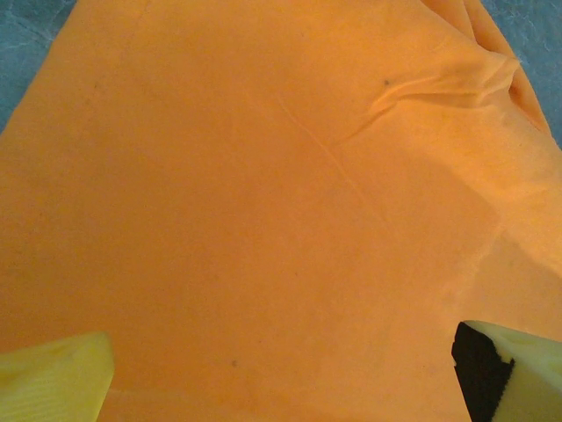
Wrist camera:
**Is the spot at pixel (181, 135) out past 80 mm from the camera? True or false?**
True.

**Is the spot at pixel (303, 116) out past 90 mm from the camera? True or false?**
True.

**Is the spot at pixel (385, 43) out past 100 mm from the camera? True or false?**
True.

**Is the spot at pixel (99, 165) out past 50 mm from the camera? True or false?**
True.

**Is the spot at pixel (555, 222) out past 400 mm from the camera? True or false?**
False.

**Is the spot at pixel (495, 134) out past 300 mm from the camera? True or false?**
False.

